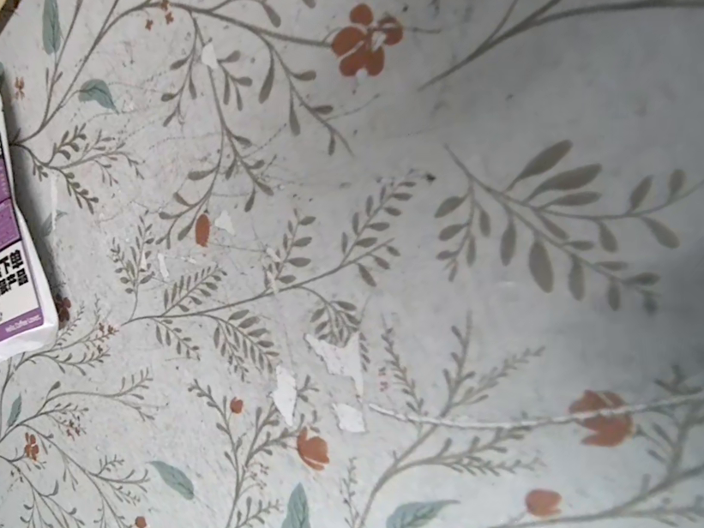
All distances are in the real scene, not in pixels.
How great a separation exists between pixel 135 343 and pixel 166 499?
0.064 m

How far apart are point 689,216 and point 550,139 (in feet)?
0.102

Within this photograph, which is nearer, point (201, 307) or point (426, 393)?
point (426, 393)

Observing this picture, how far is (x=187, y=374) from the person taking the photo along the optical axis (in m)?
0.219

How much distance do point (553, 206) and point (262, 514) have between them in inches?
5.31

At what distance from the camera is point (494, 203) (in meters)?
0.160

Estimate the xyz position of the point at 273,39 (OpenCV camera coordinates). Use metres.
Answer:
(-0.026, -0.067, 0.188)

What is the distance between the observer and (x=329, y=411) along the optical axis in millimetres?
188

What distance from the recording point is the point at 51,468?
27.9 cm

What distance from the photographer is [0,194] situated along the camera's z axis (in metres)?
0.261

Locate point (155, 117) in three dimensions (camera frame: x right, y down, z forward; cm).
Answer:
(-7.7, -5.4, 21.7)

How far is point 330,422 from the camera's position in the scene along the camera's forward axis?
0.189m

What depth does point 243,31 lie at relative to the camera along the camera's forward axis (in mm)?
193

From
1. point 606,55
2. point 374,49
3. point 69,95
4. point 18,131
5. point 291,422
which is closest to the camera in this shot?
point 606,55

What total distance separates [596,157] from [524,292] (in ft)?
0.107

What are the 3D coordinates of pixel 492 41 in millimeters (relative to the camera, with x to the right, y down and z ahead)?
(32, -50, 157)

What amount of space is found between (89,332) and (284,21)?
0.156m

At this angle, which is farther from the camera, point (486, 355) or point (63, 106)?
point (63, 106)

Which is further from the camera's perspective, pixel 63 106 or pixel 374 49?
pixel 63 106

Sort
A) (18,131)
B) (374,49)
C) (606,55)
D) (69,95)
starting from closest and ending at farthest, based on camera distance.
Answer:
(606,55)
(374,49)
(69,95)
(18,131)

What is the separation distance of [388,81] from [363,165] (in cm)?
2.2

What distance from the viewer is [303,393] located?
7.60 inches

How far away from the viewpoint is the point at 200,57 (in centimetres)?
20.4
